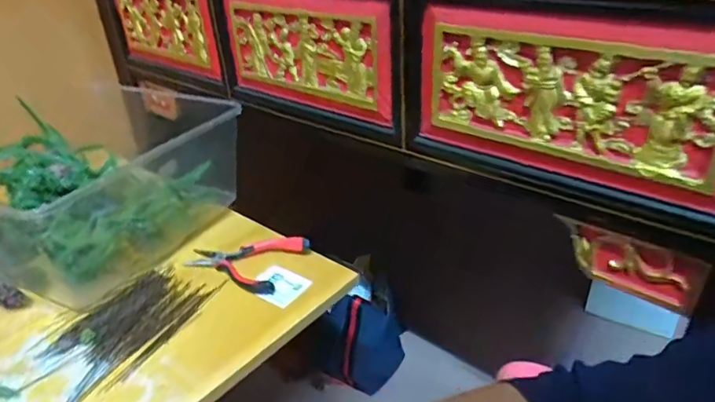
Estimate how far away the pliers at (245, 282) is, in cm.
59.3
